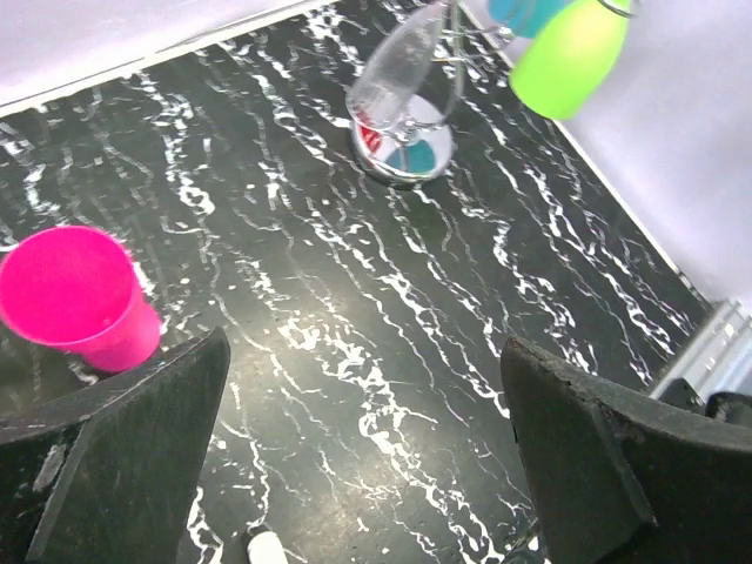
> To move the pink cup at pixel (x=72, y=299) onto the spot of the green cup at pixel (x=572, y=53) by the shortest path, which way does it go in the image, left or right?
Right.
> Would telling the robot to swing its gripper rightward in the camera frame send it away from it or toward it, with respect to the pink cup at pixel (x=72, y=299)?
Away from it.
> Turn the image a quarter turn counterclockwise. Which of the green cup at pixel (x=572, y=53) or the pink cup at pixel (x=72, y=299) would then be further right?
The pink cup.
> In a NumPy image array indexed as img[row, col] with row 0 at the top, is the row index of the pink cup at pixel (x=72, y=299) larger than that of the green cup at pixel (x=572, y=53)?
Yes.
